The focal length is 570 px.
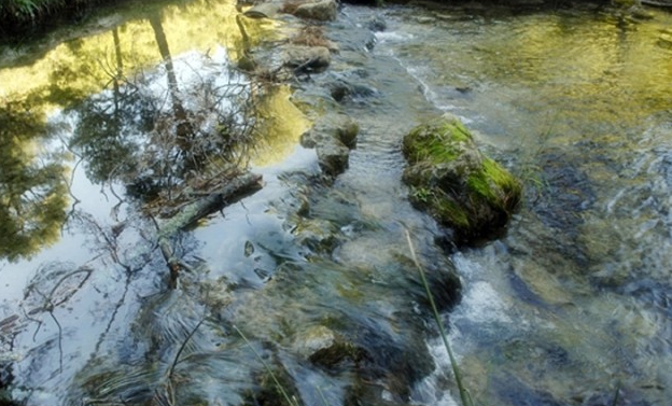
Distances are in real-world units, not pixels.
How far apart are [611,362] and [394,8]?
8296mm

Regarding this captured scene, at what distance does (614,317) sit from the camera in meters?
3.70

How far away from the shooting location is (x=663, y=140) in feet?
18.8

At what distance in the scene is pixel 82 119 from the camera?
19.4 ft

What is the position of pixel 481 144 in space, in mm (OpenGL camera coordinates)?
(1440, 576, -5698)

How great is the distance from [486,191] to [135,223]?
2.70 metres

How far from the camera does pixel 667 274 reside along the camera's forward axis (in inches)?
158

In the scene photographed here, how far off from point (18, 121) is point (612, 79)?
23.0 feet

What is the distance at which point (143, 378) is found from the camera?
2.86 metres

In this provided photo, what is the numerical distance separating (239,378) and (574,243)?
279cm

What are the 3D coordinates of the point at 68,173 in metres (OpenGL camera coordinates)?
(-2.36, 0.26, -4.89)

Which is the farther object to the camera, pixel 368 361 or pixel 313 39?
pixel 313 39

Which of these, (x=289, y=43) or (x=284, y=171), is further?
(x=289, y=43)

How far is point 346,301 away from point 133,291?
1.35 meters

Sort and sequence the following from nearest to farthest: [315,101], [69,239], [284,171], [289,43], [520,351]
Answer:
[520,351] → [69,239] → [284,171] → [315,101] → [289,43]

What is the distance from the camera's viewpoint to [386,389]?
118 inches

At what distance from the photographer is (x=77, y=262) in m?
3.81

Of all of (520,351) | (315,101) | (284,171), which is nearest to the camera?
(520,351)

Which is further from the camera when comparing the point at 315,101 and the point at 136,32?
the point at 136,32

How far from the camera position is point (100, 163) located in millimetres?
5077

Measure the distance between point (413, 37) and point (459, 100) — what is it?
8.34 feet

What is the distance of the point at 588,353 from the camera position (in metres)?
3.42

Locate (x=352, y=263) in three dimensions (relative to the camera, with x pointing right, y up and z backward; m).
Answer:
(0.11, -0.42, -3.93)
